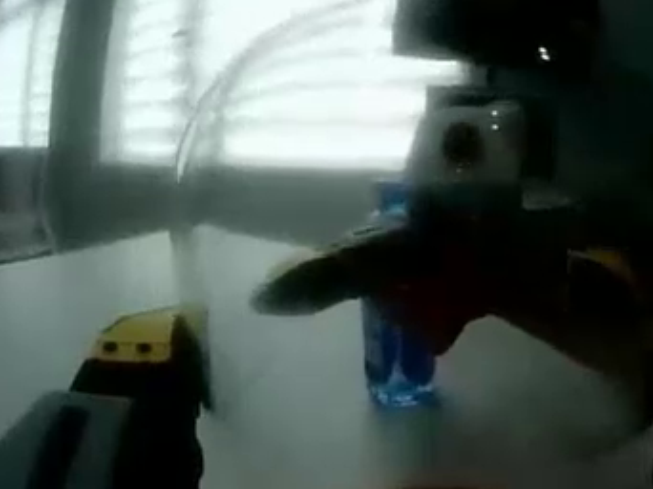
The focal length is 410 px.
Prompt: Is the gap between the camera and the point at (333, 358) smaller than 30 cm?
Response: No.

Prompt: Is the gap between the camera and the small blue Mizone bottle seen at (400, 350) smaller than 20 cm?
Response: No.

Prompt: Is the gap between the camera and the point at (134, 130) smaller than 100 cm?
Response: No.

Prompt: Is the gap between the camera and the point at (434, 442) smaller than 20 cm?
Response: No.

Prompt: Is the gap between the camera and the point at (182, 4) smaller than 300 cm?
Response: Yes.

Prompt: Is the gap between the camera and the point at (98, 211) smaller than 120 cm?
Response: No.

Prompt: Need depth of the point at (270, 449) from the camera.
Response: 31.7 cm.

